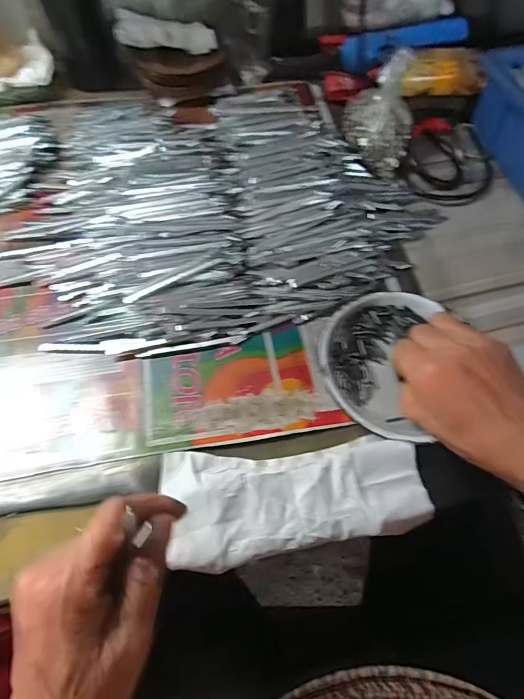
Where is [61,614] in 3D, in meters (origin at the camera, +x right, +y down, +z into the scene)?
(-0.085, 0.112, 0.173)

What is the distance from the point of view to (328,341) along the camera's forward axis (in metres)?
0.345

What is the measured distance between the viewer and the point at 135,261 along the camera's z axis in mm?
367

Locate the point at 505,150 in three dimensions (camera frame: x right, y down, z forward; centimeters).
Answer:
(27.1, -22.1, 45.6)

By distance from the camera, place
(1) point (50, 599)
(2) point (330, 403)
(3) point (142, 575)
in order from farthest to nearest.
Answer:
(2) point (330, 403)
(3) point (142, 575)
(1) point (50, 599)

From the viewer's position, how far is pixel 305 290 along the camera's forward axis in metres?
0.369

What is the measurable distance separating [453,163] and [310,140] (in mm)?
186

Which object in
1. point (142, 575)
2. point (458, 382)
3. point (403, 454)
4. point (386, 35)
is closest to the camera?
point (142, 575)

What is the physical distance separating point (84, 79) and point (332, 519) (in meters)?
0.591

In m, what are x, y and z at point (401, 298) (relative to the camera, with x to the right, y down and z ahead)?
(0.125, -0.045, 0.367)

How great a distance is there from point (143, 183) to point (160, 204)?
0.098ft

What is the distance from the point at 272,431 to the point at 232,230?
7.29 inches

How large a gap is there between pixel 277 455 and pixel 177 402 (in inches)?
3.53

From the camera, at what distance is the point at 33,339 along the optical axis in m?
0.352

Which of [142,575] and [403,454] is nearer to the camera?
[142,575]

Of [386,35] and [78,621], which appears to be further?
[386,35]

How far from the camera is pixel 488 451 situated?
0.820 ft

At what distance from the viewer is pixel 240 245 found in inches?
14.59

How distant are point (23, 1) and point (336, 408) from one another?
59.3 cm

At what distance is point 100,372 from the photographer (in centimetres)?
34.0

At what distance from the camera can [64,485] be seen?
0.961 ft

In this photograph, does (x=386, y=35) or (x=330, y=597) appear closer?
(x=386, y=35)

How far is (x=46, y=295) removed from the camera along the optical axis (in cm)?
37.4
